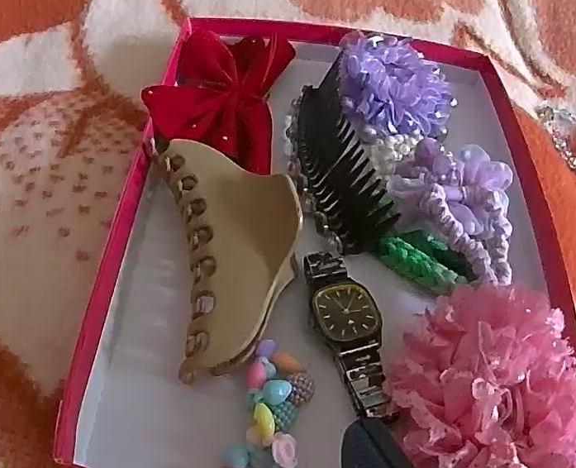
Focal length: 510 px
Does the gap between the lens and the black comb seen at <342, 172> exceed 380 mm?
no
Tell me the distance between the camera and the wristwatch seen at <346, 321>. Reply in plain English.
I'd say 212 mm.
From the camera's viewpoint, is the point at <94, 439> closer in than the red bow seen at <230, 89>?
yes
How far do you reckon the black comb seen at <342, 172> is from the wristwatch seen at <346, 321>? Reply in plain English.
~73 mm
